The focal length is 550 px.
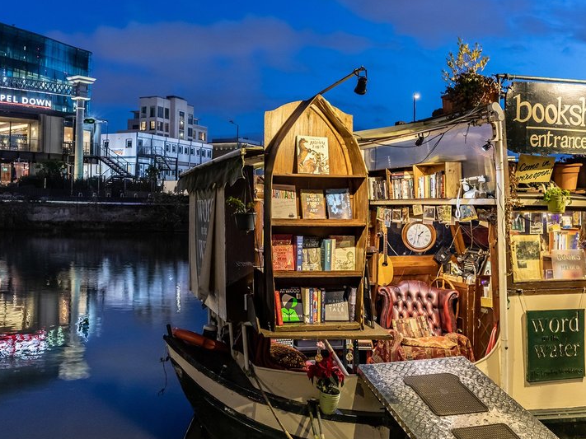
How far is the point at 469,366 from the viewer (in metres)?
6.23

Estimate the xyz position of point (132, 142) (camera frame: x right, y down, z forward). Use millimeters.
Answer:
(-20448, -9850, 69550)

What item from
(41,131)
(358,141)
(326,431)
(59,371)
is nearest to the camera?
(326,431)

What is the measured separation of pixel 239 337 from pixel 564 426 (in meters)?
4.20

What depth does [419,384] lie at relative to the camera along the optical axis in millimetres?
5800

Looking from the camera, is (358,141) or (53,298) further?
(53,298)

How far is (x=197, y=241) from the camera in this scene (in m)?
9.03

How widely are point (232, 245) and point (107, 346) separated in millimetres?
6389

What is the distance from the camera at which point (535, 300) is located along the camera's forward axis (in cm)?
675

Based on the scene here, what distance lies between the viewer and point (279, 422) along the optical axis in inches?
236

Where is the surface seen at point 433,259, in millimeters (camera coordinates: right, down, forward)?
(2290, 647, 9137)

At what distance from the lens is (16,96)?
4821cm

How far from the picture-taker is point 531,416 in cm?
546

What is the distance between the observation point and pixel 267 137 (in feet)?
20.4

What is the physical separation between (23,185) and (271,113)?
143 ft

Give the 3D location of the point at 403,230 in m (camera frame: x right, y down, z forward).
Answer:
(1.85, 0.18, 9.34)

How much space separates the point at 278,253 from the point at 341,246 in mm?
773

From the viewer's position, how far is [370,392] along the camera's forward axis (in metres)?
5.99

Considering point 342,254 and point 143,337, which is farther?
point 143,337

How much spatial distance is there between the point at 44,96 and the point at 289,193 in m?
52.7

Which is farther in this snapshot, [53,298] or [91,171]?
[91,171]

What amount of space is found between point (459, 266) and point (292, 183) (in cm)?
351

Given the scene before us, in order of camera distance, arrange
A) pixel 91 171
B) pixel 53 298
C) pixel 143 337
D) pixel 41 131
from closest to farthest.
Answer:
pixel 143 337 < pixel 53 298 < pixel 41 131 < pixel 91 171
